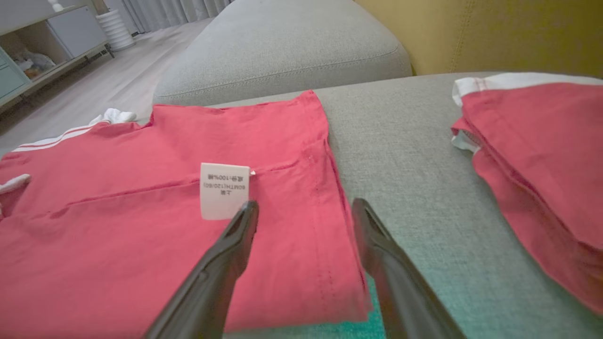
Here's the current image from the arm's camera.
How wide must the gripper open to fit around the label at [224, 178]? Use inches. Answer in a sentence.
The width of the label at [224, 178] is 1.0 in.
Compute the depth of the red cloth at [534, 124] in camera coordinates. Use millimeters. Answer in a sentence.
Relative to the camera, the red cloth at [534, 124] sits at a depth of 122 mm.
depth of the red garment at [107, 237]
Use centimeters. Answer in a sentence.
Seen from the camera, the red garment at [107, 237] lies at a depth of 14.6 cm.
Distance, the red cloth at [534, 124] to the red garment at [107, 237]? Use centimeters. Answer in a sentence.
Between the red cloth at [534, 124] and the red garment at [107, 237], the distance is 26.2 cm.
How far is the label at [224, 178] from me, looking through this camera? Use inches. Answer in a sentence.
The distance between the lens and the label at [224, 178] is 4.9 in.
